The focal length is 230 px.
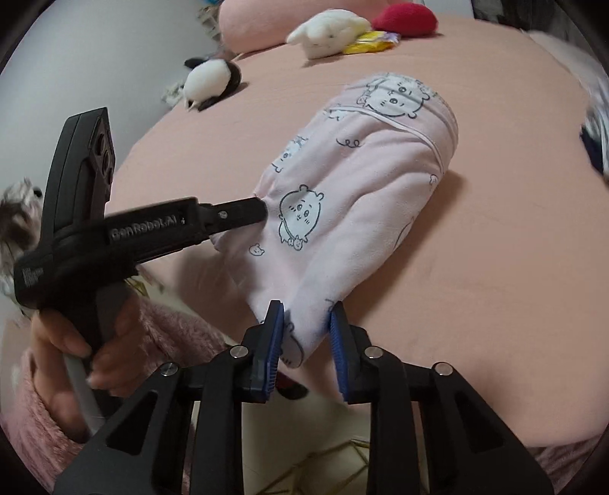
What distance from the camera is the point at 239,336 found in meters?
0.17

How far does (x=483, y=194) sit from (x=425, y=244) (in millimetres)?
75

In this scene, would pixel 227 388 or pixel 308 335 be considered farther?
pixel 308 335

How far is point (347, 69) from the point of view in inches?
13.51

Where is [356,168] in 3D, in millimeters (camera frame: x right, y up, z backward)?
(27, 43, -113)

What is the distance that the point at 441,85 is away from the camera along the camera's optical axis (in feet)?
0.77

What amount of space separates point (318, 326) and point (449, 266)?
99 mm

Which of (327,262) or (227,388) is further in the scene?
(327,262)

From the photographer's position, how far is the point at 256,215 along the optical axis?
5.62 inches

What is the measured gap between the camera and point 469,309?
11.8 cm

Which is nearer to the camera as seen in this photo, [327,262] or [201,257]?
[327,262]

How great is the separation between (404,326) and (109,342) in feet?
0.56

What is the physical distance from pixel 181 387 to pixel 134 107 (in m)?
1.93

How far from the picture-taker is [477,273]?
12.6 cm

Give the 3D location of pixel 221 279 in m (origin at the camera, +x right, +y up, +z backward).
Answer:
(-0.071, -0.023, -0.197)

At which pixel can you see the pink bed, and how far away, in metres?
(495,266), 0.122 metres

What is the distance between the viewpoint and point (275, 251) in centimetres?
13.8

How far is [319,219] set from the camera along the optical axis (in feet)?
0.39
